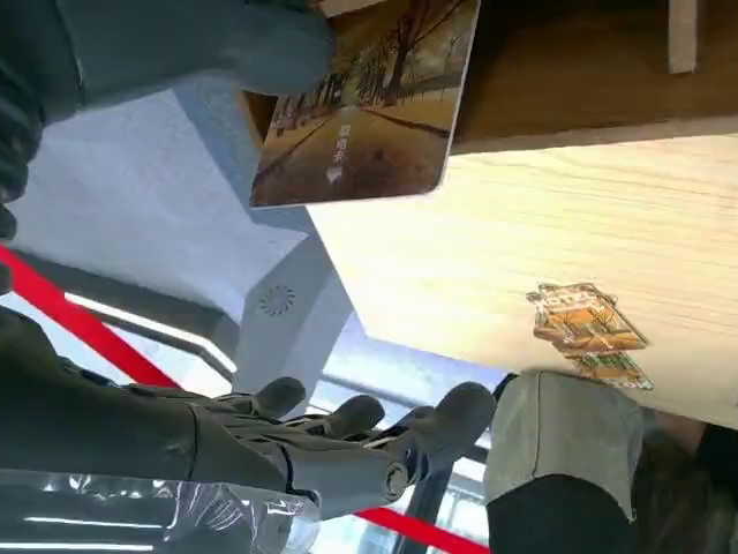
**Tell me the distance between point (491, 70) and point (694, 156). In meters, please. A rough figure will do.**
0.19

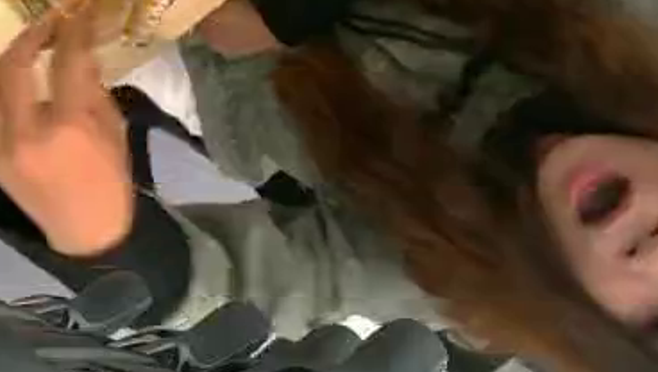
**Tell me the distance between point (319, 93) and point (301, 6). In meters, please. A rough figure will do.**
0.09

